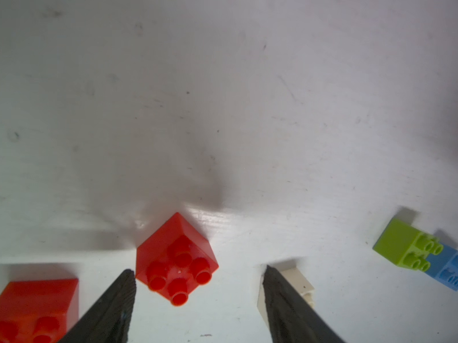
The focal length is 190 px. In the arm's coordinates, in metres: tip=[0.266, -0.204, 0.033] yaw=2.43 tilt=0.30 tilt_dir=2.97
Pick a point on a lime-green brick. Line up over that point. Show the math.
Lime-green brick: at (402, 244)
Where the gripper would land: (199, 272)
Offset right in the picture: about 0.168 m
Offset up in the picture: about -0.024 m, ignoring height (the point only appears above the landing spot because of the viewpoint)
Picture right, in the arm's axes = (cos(yaw), sin(yaw)) = (cos(2.43), sin(2.43)) = (-0.757, 0.653)
Picture up, in the arm's axes = (-sin(yaw), cos(yaw)) = (-0.653, -0.757)
Move = offset right * picture right + offset up * picture up = 0.168 * (-0.757, 0.653) + (-0.024) * (-0.653, -0.757) = (-0.112, 0.128) m
New position = tip + move = (0.266, -0.204) + (-0.112, 0.128) = (0.154, -0.076) m
Length of the move = sqrt((-0.112)^2 + 0.128^2) = 0.170 m
Already lined up (within 0.02 m)? 0.170 >= 0.02, so no
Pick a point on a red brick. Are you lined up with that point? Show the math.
Red brick: at (176, 262)
Where the gripper would land: (199, 272)
Offset right in the picture: about -0.012 m
Offset up in the picture: about 0.007 m
Picture right, in the arm's axes = (cos(yaw), sin(yaw)) = (cos(2.43), sin(2.43)) = (-0.757, 0.653)
Picture up, in the arm's axes = (-sin(yaw), cos(yaw)) = (-0.653, -0.757)
Move = offset right * picture right + offset up * picture up = -0.012 * (-0.757, 0.653) + 0.007 * (-0.653, -0.757) = (0.005, -0.013) m
New position = tip + move = (0.266, -0.204) + (0.005, -0.013) = (0.271, -0.217) m
Length of the move = sqrt(0.005^2 + (-0.013)^2) = 0.014 m
Lined up (within 0.02 m)? 0.014 < 0.02, so yes
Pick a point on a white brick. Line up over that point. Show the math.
White brick: at (301, 282)
Where the gripper would land: (199, 272)
Offset right in the picture: about 0.080 m
Offset up in the picture: about -0.041 m
Picture right, in the arm's axes = (cos(yaw), sin(yaw)) = (cos(2.43), sin(2.43)) = (-0.757, 0.653)
Picture up, in the arm's axes = (-sin(yaw), cos(yaw)) = (-0.653, -0.757)
Move = offset right * picture right + offset up * picture up = 0.080 * (-0.757, 0.653) + (-0.041) * (-0.653, -0.757) = (-0.034, 0.083) m
New position = tip + move = (0.266, -0.204) + (-0.034, 0.083) = (0.232, -0.121) m
Length of the move = sqrt((-0.034)^2 + 0.083^2) = 0.090 m
Already lined up (within 0.02 m)? 0.090 >= 0.02, so no
